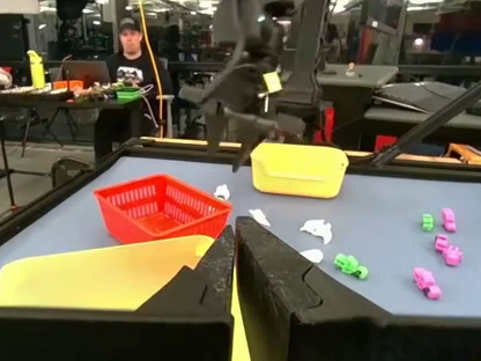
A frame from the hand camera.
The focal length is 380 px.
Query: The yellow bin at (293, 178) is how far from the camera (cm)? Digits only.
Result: 59.9
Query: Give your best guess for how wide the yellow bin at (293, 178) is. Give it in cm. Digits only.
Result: 14.2
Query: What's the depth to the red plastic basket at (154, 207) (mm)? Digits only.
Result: 539
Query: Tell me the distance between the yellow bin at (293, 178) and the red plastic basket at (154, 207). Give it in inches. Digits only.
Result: 9.0
